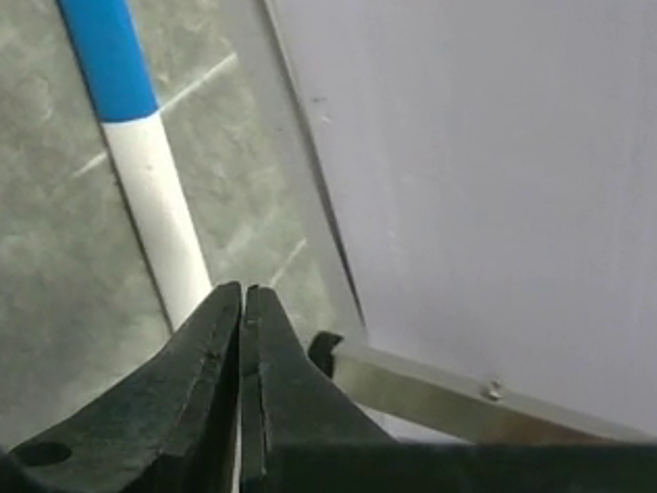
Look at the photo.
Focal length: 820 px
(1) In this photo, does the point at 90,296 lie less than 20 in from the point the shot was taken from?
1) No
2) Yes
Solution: 2) Yes
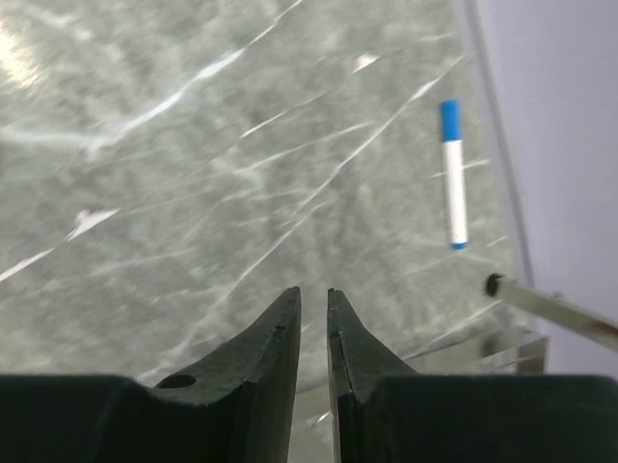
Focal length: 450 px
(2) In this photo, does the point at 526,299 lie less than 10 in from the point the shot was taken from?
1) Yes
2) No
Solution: 2) No
